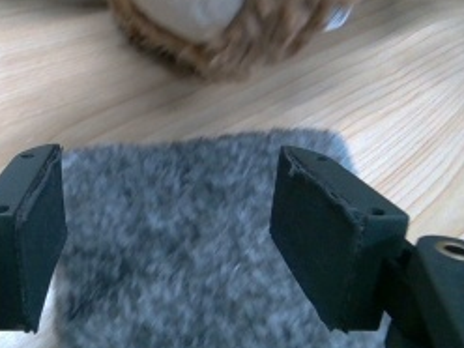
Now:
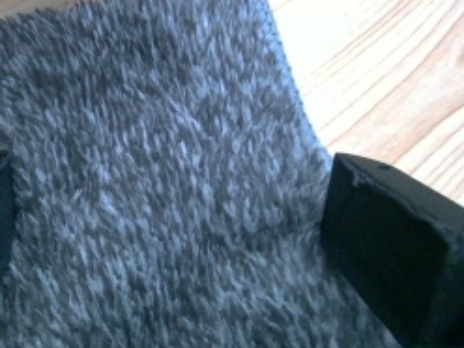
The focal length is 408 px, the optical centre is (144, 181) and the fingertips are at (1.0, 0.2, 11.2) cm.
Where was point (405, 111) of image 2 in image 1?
[435, 225]
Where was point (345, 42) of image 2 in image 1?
[390, 169]
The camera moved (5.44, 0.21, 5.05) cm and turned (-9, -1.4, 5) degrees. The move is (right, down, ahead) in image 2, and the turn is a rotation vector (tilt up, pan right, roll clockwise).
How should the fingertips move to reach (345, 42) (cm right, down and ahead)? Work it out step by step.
Same point in image 1: (390, 169)
Lens distortion: small
With the camera's turn undone = (390, 169) rotated by (9, 1.4, -5) degrees = (404, 81)
Disparity in x = 404 - 345 = 59 px
Pixels from centre = 404 - 144 = 260 px
Depth = (focal length · move right - pixels from centre · move ahead) / disparity = (408 · 5.44 - 260 · 5.05) / 59 = (2219.52 - 1313) / 59 = 906.52 / 59 = 15.4 cm
Right of the camera = (x - centre x) · depth / focal length = (345 - 144) · 15.4 / 408 = 7.6 cm
Down from the camera = (y - centre y) · depth / focal length = (42 - 181) · 15.4 / 408 = -5.2 cm
Offset = (right, down, depth) - fingertips = (7.6, -5.2, 15.4) - (1.0, 0.2, 11.2) = (6.6, -5.4, 4.2) cm
Would the fingertips close on that exact spot? no
